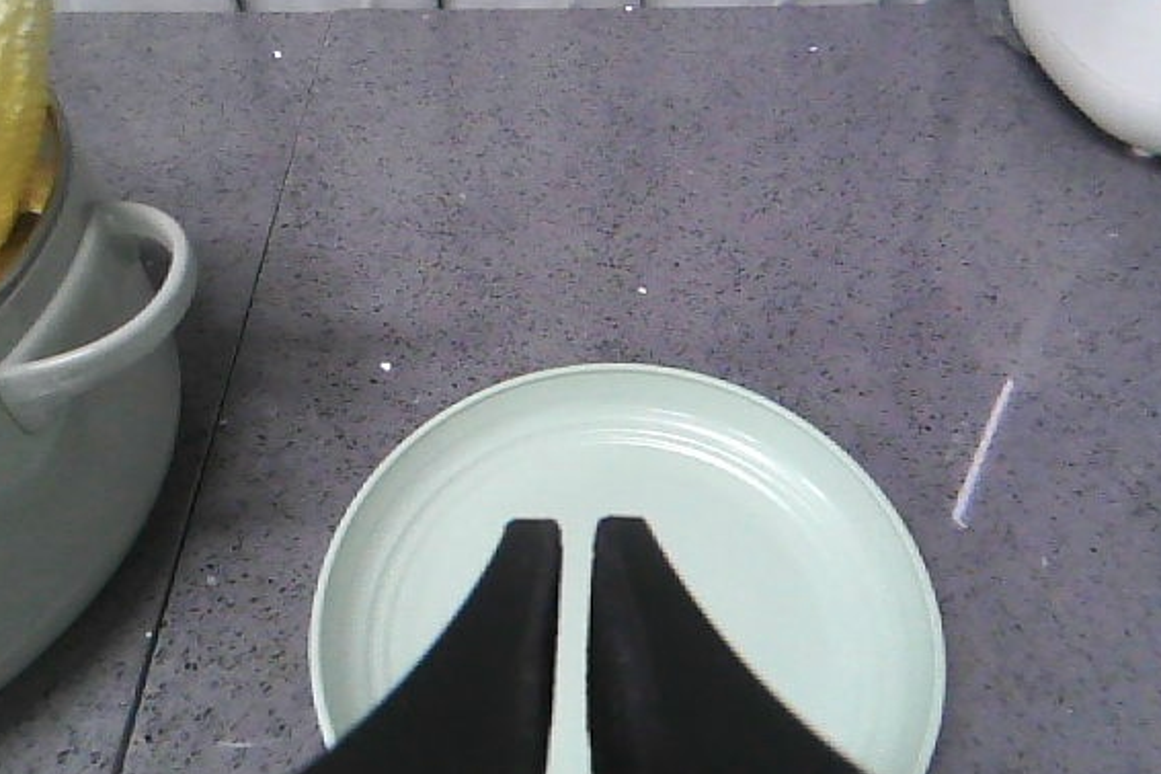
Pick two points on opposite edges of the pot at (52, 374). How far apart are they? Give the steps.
True span ≈ 15.5 cm
Edges: (15, 674), (79, 165)
Span in pixels = sqrt((79 - 15)^2 + (674 - 165)^2) = 513 px
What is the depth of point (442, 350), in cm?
43.9
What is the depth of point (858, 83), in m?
0.59
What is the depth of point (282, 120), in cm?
56.3
